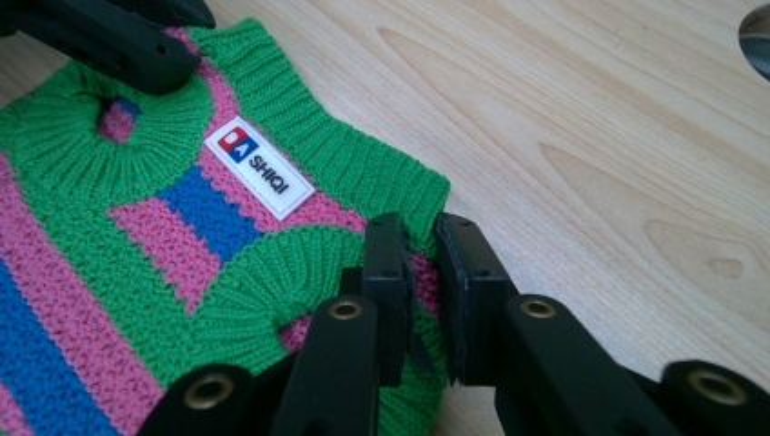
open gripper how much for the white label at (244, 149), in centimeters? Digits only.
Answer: 1.4
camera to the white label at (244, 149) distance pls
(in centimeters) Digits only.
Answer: 11.0
